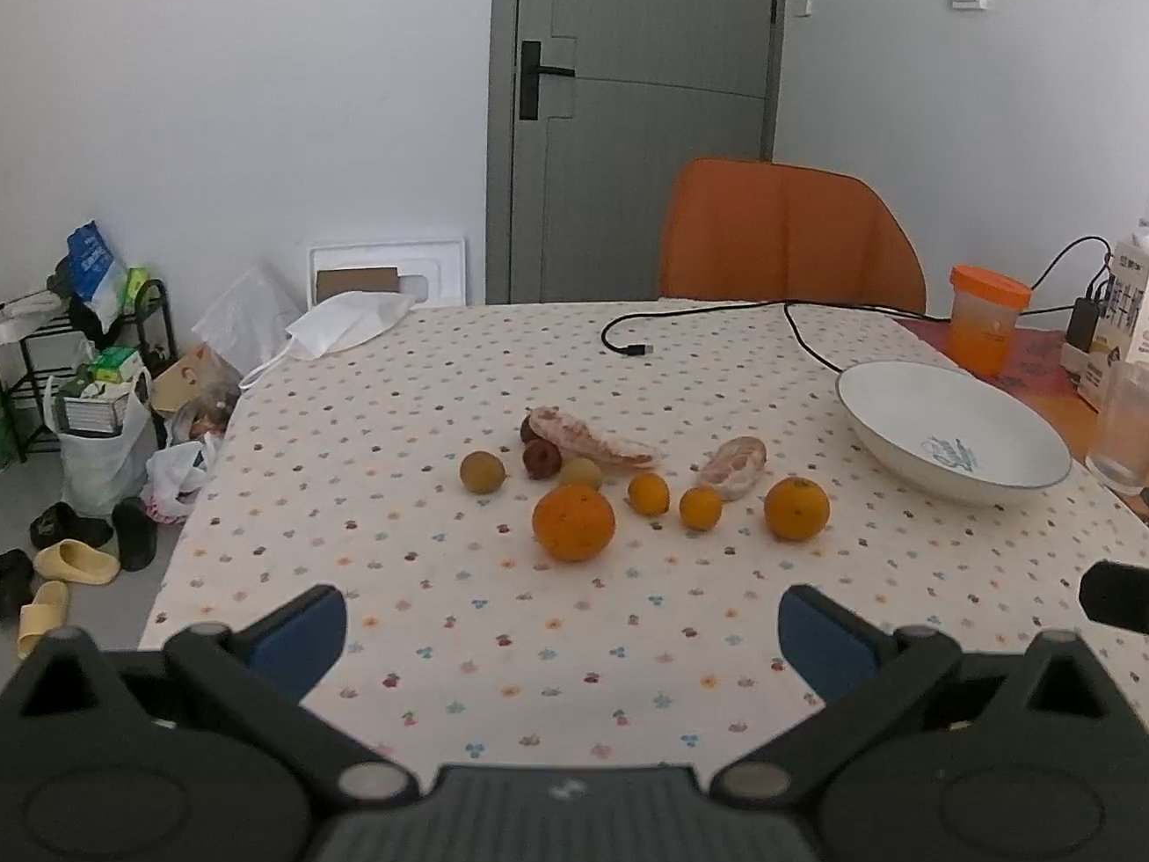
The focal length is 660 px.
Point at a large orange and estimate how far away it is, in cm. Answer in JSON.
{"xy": [575, 521], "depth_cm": 33.0}
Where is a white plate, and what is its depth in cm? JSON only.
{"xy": [941, 429], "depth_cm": 48.4}
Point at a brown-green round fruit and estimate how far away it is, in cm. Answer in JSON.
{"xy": [483, 472], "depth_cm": 38.8}
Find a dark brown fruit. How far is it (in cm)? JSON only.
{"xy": [541, 456], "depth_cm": 40.7}
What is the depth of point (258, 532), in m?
0.35
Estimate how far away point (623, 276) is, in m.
1.96
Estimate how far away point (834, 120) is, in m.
1.50
